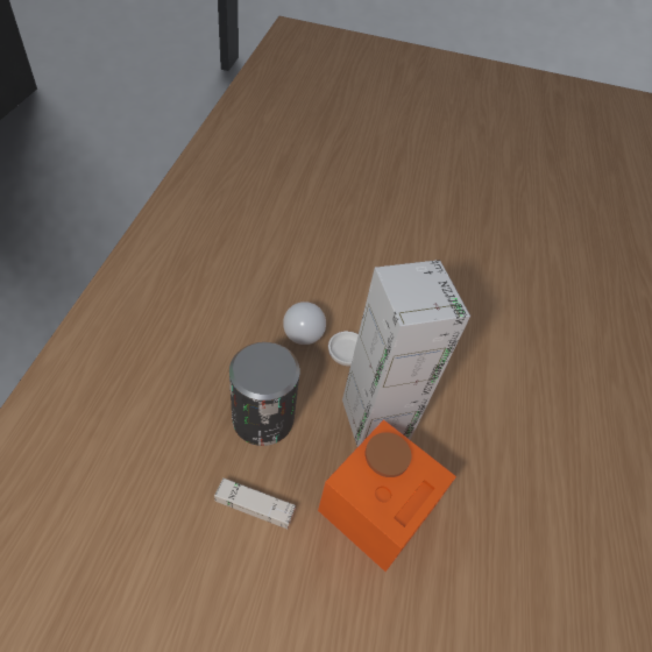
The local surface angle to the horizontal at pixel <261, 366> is 0 deg.
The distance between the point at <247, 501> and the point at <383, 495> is 146 mm.
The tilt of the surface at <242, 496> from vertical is 90 deg.
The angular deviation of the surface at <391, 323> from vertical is 1 deg.
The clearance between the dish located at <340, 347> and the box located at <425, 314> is 43 mm.
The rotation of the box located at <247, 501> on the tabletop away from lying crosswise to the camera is 19 deg.
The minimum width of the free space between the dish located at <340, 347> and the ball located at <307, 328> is 12 mm.
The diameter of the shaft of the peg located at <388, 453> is 47 mm.
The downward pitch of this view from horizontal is 51 deg.
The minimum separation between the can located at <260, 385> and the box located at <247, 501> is 53 mm.
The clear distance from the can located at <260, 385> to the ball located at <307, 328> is 72 mm.
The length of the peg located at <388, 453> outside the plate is 6 mm.
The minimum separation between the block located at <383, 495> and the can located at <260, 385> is 85 mm.
